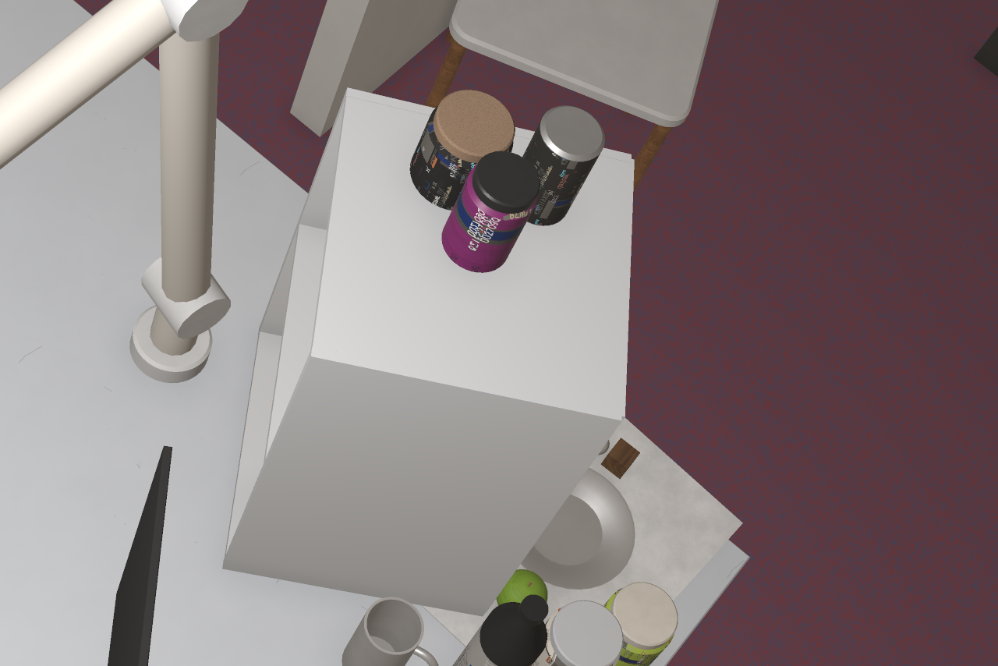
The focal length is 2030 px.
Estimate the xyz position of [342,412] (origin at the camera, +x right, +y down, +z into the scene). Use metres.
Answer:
(-0.152, 0.078, 1.975)

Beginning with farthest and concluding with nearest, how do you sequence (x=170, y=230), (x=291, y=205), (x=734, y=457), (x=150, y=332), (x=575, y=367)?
(x=734, y=457), (x=291, y=205), (x=150, y=332), (x=170, y=230), (x=575, y=367)

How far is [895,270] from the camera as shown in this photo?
4.05 metres

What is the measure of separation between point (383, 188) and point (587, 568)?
0.62m

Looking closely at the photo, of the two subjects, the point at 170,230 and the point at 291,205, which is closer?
the point at 170,230

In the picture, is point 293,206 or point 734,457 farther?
point 734,457

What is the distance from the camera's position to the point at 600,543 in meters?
2.44

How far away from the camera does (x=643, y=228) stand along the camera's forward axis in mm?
3919

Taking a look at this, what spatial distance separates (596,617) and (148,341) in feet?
2.01

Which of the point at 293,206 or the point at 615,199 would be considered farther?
the point at 293,206

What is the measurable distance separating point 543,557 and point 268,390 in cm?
38.1

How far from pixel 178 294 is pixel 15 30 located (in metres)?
0.55

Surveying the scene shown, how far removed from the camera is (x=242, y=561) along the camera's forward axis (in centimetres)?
226.8

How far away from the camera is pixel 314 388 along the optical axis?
194.0cm

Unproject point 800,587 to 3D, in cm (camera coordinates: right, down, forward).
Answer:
(53.6, 45.2, 360.5)

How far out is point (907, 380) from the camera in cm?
391.4

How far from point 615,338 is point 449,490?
0.25m

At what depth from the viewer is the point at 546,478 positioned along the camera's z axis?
2060 millimetres

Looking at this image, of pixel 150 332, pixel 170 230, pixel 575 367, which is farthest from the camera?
pixel 150 332

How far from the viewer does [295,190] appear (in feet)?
8.48

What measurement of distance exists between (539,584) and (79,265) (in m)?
0.67

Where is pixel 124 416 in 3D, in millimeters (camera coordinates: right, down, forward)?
(-435, 96, 2353)

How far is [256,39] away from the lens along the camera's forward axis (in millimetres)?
3884
